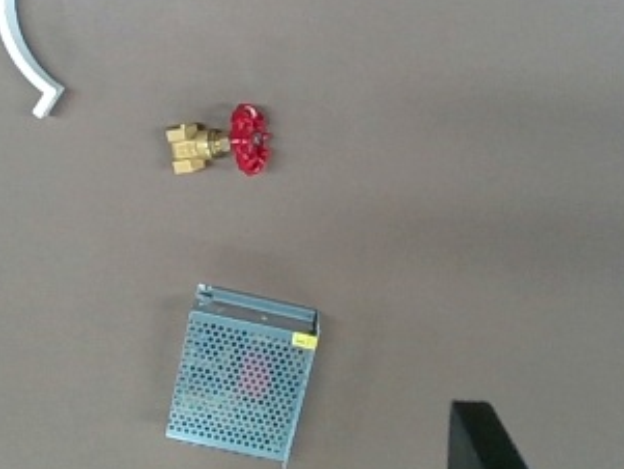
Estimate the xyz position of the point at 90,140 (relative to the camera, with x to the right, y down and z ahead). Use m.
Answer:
(-0.171, -0.073, 0.606)

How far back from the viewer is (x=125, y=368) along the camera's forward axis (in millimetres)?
667

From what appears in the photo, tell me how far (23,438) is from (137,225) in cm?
21.5

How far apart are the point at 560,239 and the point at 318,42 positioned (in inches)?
9.54

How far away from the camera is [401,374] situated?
672mm

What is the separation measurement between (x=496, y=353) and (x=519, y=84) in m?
0.217

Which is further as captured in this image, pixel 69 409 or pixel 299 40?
pixel 69 409

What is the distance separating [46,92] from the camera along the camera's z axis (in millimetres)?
571

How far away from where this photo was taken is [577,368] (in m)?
0.673

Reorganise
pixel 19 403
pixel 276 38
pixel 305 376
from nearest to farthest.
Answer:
1. pixel 276 38
2. pixel 305 376
3. pixel 19 403

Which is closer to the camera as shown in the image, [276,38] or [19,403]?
[276,38]

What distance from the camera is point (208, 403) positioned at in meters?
0.642

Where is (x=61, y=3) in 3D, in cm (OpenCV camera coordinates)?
(-18.7, -17.2, 57.3)

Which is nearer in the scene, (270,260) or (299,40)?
(299,40)

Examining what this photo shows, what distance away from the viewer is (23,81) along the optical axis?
0.591m

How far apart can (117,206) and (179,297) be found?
89 millimetres

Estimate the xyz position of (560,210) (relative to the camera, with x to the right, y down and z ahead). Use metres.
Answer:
(0.190, -0.020, 0.631)

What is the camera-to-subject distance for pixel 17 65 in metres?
0.588

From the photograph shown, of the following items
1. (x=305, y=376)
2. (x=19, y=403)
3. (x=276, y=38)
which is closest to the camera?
(x=276, y=38)

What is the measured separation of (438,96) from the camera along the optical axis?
1.974ft

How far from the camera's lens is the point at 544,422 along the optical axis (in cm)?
68.7

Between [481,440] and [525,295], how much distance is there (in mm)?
531

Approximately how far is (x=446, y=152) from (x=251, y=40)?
0.558 feet
